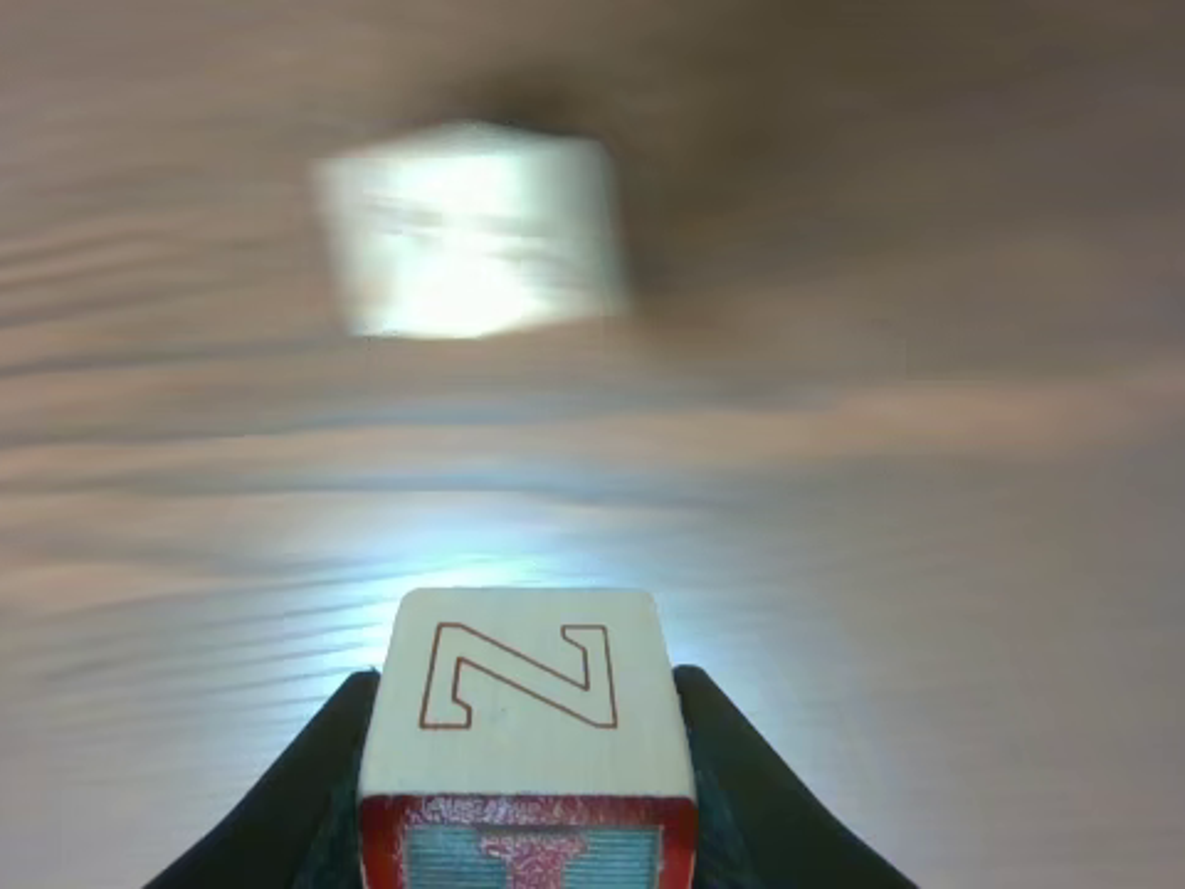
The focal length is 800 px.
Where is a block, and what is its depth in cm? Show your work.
Position in the image: (529, 788)
Opposite edges: (366, 739), (685, 739)
Apparent span = 685 - 366 = 319 px
Physical span: about 3.0 cm
Depth = focal length * physical span / apparent span = 800 * 3.0 / 319 = 7.5 cm
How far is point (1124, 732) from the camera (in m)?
0.166
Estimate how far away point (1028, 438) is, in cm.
15.9
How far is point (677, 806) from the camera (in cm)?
6.8
